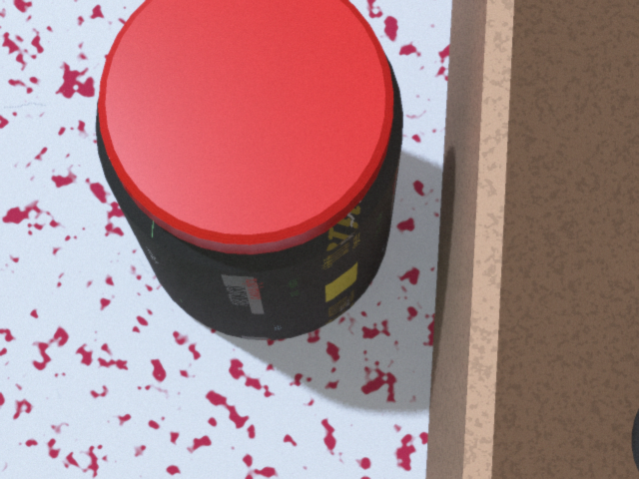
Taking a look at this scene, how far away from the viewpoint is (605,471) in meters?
0.529

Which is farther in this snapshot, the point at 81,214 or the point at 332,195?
the point at 81,214

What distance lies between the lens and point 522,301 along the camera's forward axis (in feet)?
1.771

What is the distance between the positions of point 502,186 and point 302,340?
0.578ft

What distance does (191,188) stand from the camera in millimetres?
415

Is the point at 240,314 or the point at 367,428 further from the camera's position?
the point at 367,428

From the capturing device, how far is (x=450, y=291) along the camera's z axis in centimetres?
45.7

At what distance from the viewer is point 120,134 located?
41.8 centimetres

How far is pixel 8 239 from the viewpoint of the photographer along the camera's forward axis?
54.8cm

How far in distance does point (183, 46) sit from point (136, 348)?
145 mm

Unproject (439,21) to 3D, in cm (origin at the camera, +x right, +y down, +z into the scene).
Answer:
(3.8, -6.9, 56.2)

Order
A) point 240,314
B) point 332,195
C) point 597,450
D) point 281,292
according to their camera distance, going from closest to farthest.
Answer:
point 332,195, point 281,292, point 240,314, point 597,450

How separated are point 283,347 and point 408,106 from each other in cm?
8.6

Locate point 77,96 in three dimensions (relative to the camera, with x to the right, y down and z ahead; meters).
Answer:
(-0.076, -0.045, 0.558)

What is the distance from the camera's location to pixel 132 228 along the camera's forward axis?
0.456 metres

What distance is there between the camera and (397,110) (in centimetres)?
43.8

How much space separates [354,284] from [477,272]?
136 mm
